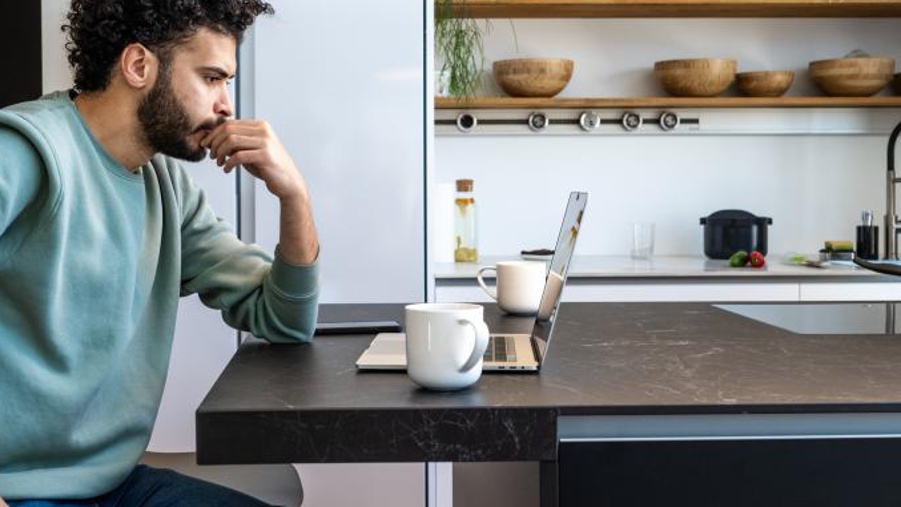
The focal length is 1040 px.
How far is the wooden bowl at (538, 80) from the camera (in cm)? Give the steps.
Edges: (493, 74), (573, 74)
Actual size ≈ 28.7 cm
Size in the image = 573 − 493 = 80 px
Distance = focal length × actual size ÷ size in the image = 1040 × 28.7 ÷ 80 = 373.1 cm
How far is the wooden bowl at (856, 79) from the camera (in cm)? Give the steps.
Edges: (807, 74), (892, 74)
Actual size ≈ 31.0 cm
Size in the image = 892 − 807 = 85 px
Distance = focal length × actual size ÷ size in the image = 1040 × 31.0 ÷ 85 = 379.3 cm
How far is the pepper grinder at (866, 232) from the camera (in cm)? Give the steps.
Edges: (867, 210), (866, 259)
Actual size ≈ 16.9 cm
Size in the image = √((867 − 866)² + (259 − 210)²) = 49 px
Distance = focal length × actual size ÷ size in the image = 1040 × 16.9 ÷ 49 = 358.7 cm
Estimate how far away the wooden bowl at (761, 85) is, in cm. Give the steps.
Edges: (734, 82), (793, 82)
Actual size ≈ 21.4 cm
Size in the image = 793 − 734 = 59 px
Distance = focal length × actual size ÷ size in the image = 1040 × 21.4 ÷ 59 = 377.2 cm
